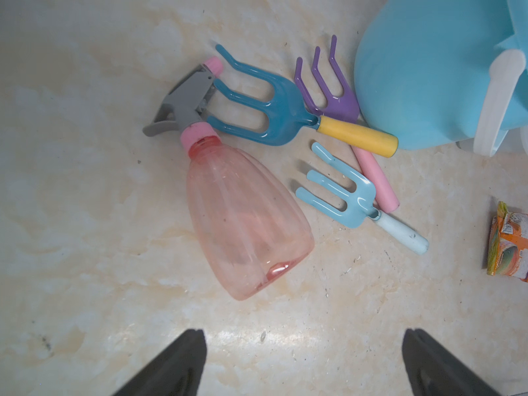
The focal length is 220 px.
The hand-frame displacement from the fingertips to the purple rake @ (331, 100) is four centimetres to the right, eight centimetres up and twenty-three centimetres forward.
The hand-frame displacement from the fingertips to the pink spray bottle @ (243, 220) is four centimetres to the left, one centimetre up and seven centimetres forward.
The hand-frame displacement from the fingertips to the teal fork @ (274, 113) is two centimetres to the left, seven centimetres up and nineteen centimetres forward.
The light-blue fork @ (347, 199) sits twenty centimetres from the gripper's fingertips.
